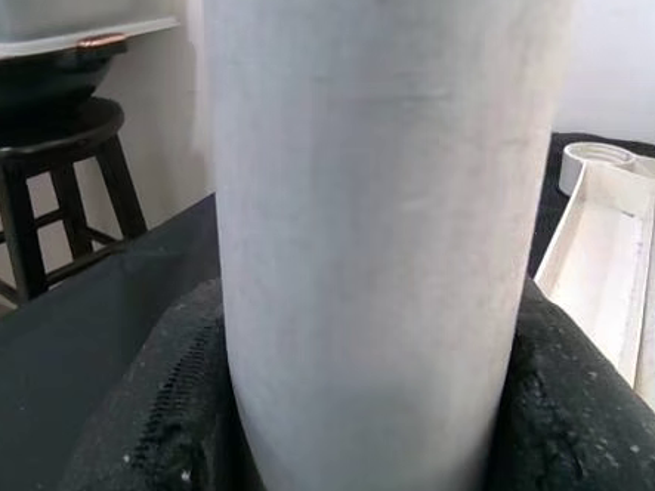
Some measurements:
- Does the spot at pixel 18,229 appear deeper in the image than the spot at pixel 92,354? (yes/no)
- Yes
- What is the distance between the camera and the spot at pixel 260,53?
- Around 5.2 centimetres
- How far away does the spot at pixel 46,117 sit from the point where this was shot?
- Around 74.4 centimetres
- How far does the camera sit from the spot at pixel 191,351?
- Around 6.9 centimetres
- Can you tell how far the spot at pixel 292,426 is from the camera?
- Around 6.3 centimetres
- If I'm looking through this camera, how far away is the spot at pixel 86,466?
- Around 6.0 centimetres
